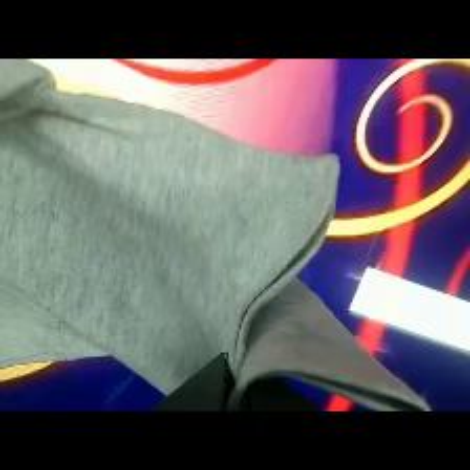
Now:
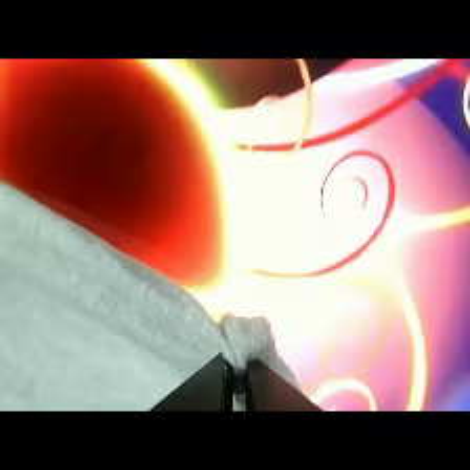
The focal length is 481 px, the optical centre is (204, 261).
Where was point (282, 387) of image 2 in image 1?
on the gripper
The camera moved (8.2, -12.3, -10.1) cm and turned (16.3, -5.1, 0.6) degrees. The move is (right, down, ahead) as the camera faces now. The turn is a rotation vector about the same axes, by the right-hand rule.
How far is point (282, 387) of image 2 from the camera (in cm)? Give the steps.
In image 1: it moves with the camera, so can't triangulate
Depth by eye ~ 15.5 cm
